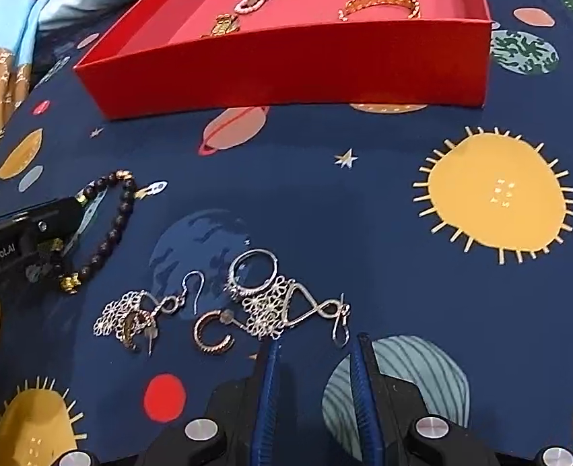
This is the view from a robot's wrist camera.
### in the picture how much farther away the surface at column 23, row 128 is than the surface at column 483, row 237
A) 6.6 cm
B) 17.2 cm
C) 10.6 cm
B

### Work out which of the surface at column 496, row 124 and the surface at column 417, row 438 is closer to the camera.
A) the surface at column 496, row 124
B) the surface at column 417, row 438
B

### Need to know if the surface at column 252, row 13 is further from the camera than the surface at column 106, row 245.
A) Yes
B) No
A

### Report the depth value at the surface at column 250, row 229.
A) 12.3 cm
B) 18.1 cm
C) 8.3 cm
B

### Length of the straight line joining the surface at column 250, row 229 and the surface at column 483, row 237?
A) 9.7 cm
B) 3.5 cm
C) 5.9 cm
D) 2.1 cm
A

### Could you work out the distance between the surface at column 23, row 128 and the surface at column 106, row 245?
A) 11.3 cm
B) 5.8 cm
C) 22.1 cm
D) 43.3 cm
C

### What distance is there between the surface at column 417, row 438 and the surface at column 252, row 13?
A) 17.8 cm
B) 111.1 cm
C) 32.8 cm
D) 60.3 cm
C

